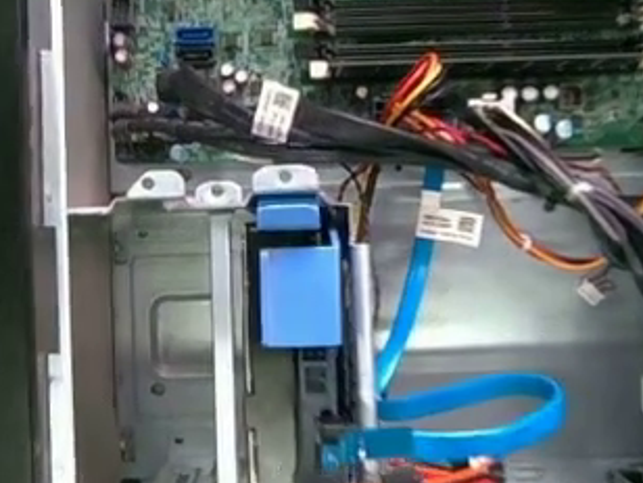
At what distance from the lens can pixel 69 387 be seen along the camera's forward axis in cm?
21.0

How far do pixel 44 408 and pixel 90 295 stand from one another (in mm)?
125

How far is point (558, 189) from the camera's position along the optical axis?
0.30 meters

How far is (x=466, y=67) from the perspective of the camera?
0.35 m

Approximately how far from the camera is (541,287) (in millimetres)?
380

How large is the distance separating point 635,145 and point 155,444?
0.818ft

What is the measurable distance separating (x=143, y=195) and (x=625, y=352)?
256mm

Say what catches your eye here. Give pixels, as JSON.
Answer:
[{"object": "blue cable", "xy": [483, 440]}]

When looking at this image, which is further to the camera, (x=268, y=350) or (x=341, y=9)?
(x=341, y=9)

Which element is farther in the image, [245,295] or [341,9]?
[341,9]

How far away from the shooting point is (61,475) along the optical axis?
210 mm

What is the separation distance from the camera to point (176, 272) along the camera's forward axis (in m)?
0.37

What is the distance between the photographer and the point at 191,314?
37.2 cm

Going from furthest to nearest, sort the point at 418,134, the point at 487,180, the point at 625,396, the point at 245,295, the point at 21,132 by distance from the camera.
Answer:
the point at 625,396 > the point at 487,180 > the point at 418,134 > the point at 245,295 > the point at 21,132

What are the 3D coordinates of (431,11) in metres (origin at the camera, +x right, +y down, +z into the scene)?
(0.047, -0.099, 0.352)

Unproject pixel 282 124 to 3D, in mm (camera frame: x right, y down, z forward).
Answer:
(-13, -41, 286)

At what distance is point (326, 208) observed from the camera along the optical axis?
0.737 feet

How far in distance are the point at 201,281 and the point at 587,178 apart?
0.556ft
